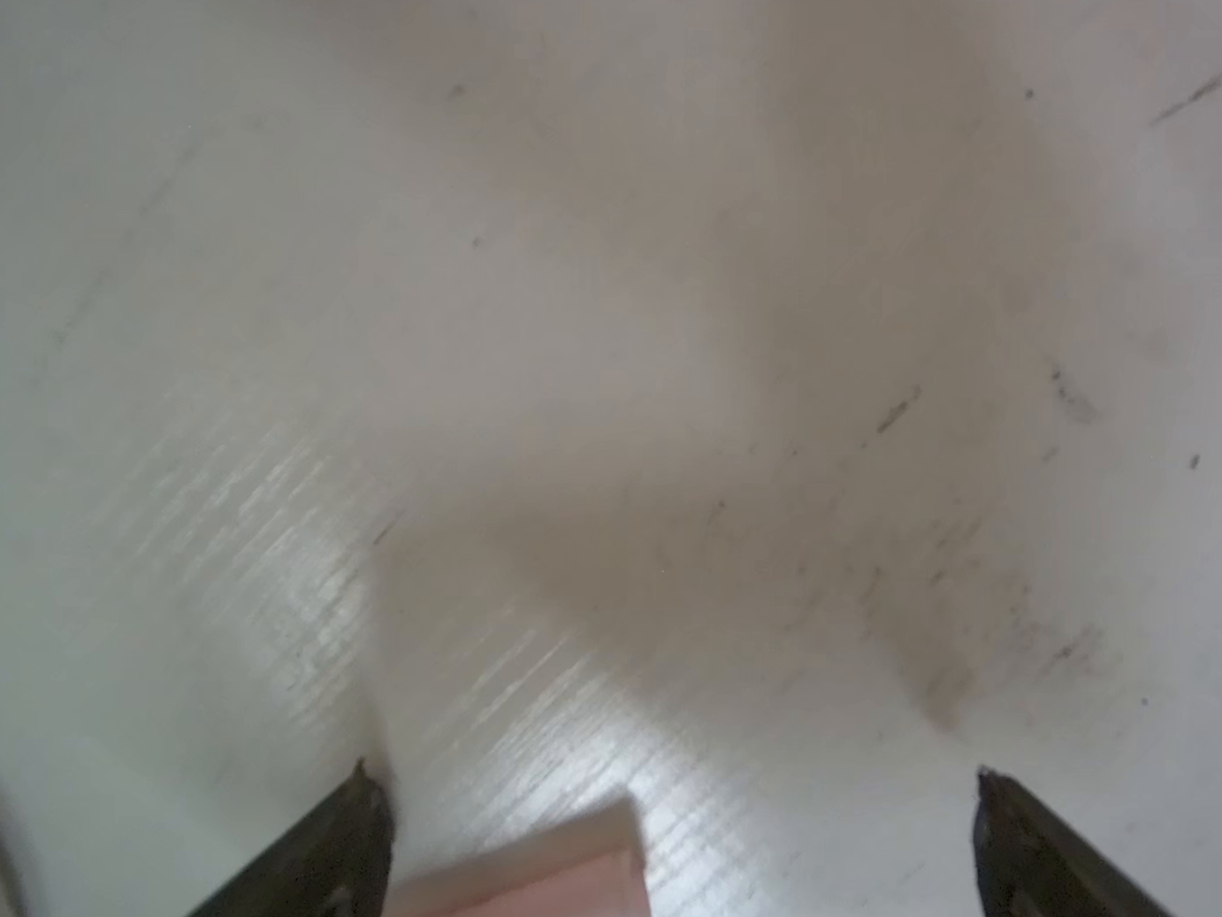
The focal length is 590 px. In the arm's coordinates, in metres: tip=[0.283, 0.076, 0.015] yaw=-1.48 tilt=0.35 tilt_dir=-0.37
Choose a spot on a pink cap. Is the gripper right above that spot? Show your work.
Pink cap: pixel (515, 910)
Spot straight below the gripper: (669, 779)
Error right in the image ≈ -0.028 m
Error up in the image ≈ -0.022 m
Image right, in the arm's axes = (cos(yaw), sin(yaw)) = (cos(-1.48), sin(-1.48)) = (0.091, -0.996)
Image up, in the arm's axes = (-sin(yaw), cos(yaw)) = (0.996, 0.091)
Move = error right × image right + error up × image up = -0.028 × (0.091, -0.996) + (-0.022) × (0.996, 0.091) = (-0.024, 0.026) m
Goal = tip + move = (0.283, 0.076) + (-0.024, 0.026) = (0.259, 0.102) m
Distance to move = √((-0.024)² + 0.026²) = 0.035 m
Lined up (within 0.02 m)? 0.035 ≥ 0.02, so no
